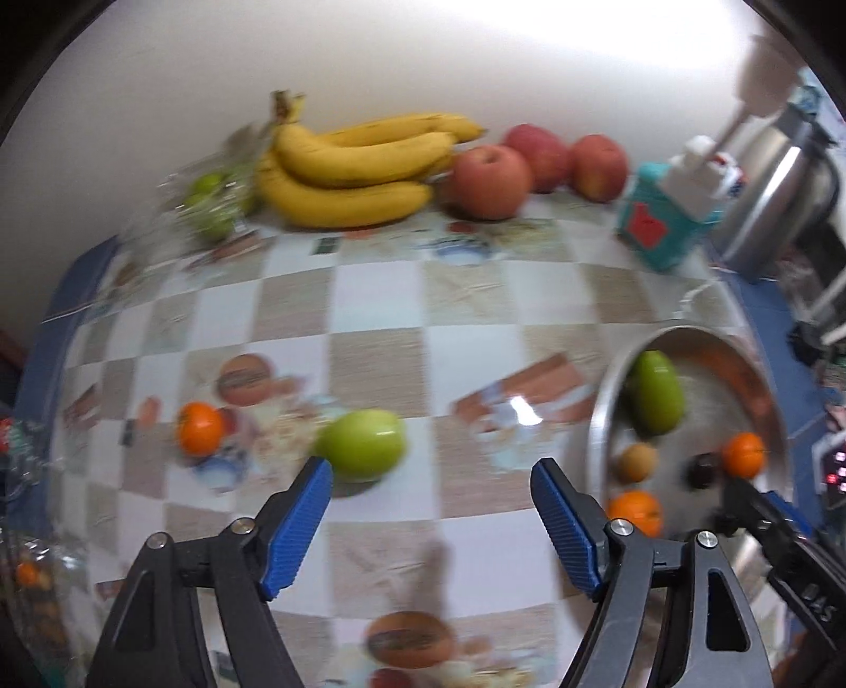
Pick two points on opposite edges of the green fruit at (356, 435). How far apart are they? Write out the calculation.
Actual span ≈ 3.9 cm
Opposite edges: (340, 415), (386, 474)
Span in the image = √((386 − 340)² + (474 − 415)²) = 75 px
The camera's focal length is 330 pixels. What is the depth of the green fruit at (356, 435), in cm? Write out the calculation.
Depth = focal length × actual span ÷ span in the image = 330 × 3.9 ÷ 75 = 17.2 cm
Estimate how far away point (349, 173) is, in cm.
22.7
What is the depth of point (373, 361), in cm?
21.1
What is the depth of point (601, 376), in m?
0.21
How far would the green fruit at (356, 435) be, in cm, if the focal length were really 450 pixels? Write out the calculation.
Depth = focal length × actual span ÷ span in the image = 450 × 3.9 ÷ 75 = 23.4 cm
